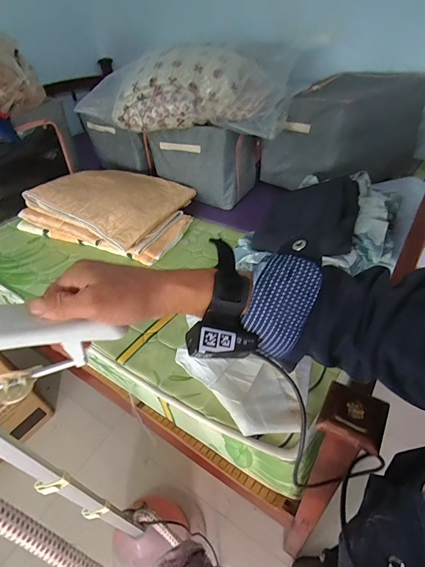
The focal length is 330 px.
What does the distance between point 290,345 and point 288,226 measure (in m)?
0.54

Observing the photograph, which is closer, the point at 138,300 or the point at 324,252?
the point at 138,300

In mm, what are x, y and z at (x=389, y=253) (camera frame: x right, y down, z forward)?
(460, -78, 859)

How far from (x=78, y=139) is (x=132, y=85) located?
581 mm

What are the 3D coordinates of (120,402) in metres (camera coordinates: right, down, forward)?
(-0.294, 0.379, 1.055)

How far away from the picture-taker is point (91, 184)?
4.220ft

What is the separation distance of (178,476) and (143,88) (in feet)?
4.54

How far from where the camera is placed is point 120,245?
3.665 ft

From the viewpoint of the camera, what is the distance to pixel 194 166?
124.3cm

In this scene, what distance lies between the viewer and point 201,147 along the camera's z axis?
1.16m

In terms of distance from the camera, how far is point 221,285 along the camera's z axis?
325 millimetres

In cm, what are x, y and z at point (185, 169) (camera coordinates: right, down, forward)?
(-10.4, -43.7, 127.0)

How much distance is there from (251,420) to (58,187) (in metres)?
1.08

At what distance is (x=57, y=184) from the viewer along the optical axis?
1.25m

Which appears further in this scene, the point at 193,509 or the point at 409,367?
the point at 193,509

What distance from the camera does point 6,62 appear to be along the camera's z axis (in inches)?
46.02

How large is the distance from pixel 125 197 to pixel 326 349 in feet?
3.45

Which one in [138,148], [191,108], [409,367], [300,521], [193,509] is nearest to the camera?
[409,367]

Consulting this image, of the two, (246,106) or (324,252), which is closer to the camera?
(324,252)

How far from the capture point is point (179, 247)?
3.855ft

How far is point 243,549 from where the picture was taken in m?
1.10

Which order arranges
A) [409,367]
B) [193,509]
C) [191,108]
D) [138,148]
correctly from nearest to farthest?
[409,367]
[191,108]
[193,509]
[138,148]

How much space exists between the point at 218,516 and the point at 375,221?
43.05 inches
